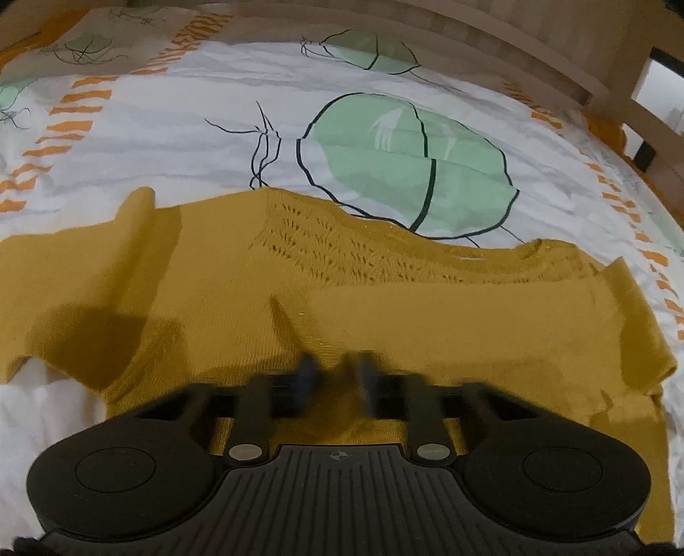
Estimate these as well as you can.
Q1. Which is closest to the camera between the white sheet at <214, 141> and the small mustard-yellow knit sweater at <428, 325>? Tell me briefly.
A1. The small mustard-yellow knit sweater, it seems.

Q2. How far off is the surface at <564, 242> from whoever took this picture? Answer in a sentence.
A2. I'd say 25.0 centimetres.

Q3. Would you say the surface at <196, 200> sits under 50 centimetres away from the camera?
A3. Yes

Q4. Need depth of the surface at <167, 165> from the camera. Answer in a sentence.
A4. The camera is 23.3 centimetres from the surface at <167, 165>.

Q5. Guess how far the surface at <213, 104> is from the lens. Tell me briefly.
A5. Roughly 29.5 centimetres from the viewpoint.

